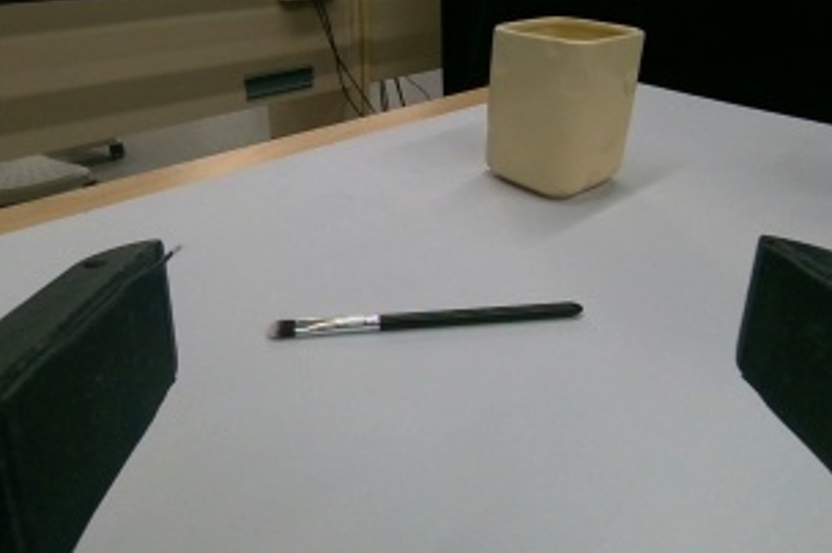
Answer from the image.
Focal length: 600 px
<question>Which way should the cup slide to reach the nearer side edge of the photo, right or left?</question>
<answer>right</answer>
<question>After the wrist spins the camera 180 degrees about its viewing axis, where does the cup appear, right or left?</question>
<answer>left</answer>
